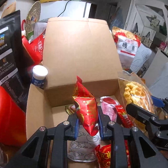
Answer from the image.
<question>how far between the spot at pixel (102,143) and the red packet at (87,111)</question>
<answer>Approximately 120 millimetres.</answer>
<question>What's the distance from my viewpoint to the cardboard box at (39,103)?</question>
<answer>Approximately 130 millimetres.</answer>
<question>How far is the spot at pixel (99,121) from me, looking through this camera?</question>
<answer>Approximately 83 millimetres.</answer>
